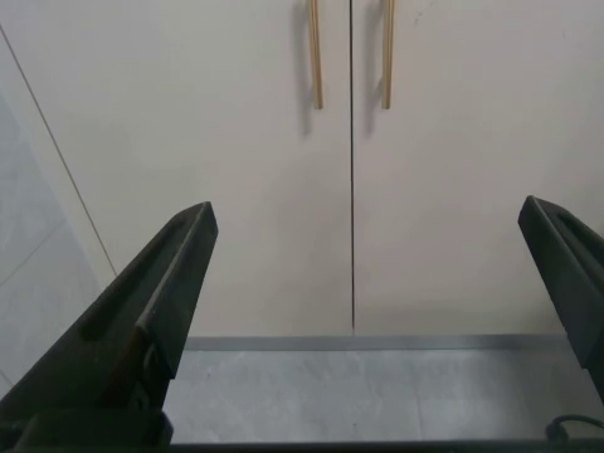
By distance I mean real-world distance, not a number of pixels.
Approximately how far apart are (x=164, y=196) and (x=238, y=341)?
390 mm

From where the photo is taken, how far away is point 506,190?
0.528 metres

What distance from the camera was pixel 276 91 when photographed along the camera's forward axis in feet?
1.575

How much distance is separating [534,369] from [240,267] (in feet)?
1.986

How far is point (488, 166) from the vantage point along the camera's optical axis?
51.0 centimetres

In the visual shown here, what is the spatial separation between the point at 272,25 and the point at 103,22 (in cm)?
18.1

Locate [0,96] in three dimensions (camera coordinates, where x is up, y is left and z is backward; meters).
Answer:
(0.153, 0.354, -0.507)

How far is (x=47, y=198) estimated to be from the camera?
1.912ft

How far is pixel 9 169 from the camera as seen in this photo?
52.1 centimetres

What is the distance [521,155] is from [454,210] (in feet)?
0.371

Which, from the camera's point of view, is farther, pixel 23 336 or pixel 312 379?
pixel 312 379

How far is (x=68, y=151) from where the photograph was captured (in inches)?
21.70

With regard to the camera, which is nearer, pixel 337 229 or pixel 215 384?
pixel 337 229

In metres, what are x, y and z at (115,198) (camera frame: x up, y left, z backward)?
(0.039, 0.259, -0.591)

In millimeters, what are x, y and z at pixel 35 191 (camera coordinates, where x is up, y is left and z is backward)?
(45, 348, -561)

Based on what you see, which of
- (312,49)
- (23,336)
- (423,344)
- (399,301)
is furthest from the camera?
(423,344)

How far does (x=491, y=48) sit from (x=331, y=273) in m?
0.386

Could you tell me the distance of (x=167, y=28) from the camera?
44.9cm

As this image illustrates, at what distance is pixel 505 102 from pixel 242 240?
1.323 feet

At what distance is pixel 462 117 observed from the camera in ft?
1.556

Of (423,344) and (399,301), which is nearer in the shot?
(399,301)

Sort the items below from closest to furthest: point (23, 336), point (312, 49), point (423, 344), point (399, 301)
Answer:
point (312, 49)
point (23, 336)
point (399, 301)
point (423, 344)

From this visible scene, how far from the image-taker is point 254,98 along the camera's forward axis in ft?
1.600
